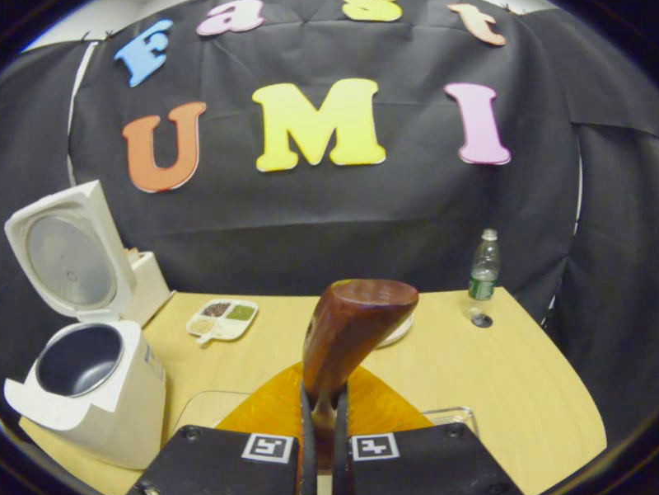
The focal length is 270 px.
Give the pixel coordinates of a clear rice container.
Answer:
(203, 408)

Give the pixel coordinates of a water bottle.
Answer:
[484, 266]

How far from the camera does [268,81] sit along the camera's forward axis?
24.38 inches

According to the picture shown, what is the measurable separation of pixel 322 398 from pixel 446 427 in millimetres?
57

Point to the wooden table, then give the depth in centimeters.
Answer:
(516, 385), 31.4 centimeters

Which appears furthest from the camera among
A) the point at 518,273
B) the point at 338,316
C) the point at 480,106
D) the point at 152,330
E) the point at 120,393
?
the point at 518,273

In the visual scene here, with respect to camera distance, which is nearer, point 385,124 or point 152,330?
point 152,330

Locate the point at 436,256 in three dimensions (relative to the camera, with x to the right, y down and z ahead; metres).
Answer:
(0.325, 0.030, 0.750)

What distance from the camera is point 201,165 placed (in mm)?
679

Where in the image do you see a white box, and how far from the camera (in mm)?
[151,282], 601 mm

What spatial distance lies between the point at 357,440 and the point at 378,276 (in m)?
0.728

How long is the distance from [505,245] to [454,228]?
8.47 inches

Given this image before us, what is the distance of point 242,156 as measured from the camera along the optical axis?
0.682 meters

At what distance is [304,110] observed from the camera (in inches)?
25.64

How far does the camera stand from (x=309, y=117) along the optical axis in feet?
2.160

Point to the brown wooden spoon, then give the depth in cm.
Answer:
(355, 320), 7.6 cm

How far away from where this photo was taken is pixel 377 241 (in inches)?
29.16

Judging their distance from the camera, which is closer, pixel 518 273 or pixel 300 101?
pixel 300 101

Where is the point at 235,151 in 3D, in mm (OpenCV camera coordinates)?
(-266, -315, 676)

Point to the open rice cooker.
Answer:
(95,393)

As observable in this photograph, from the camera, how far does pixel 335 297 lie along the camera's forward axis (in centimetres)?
7.9

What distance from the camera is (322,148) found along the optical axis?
2.245 feet

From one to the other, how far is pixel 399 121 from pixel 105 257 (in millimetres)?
765
